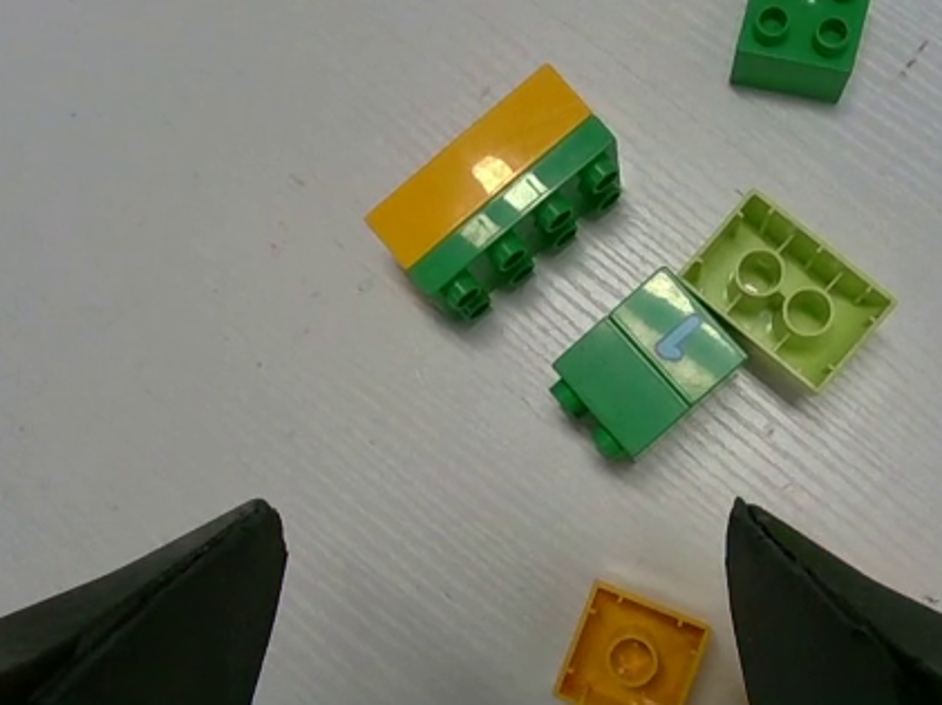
my fingertips and the green square lego near 806,21: how far apart in cm? Format: JSON
Answer: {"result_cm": 17.2}
Are the gripper fingertips closer than 7.1 cm to the upturned yellow-green lego near 790,294? Format: JSON
Answer: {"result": false}
The upside-down orange lego near 634,661: left or right of the hand? Format: JSON
Answer: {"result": "right"}
Fingertips to the sticker near 681,336: how far in cm? Format: JSON
Answer: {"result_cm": 9.0}
For alignment with the orange-and-green block near 495,191, what lateral step should the arm take in cm? Format: JSON Use signs: + is right.
Answer: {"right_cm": -0.6}
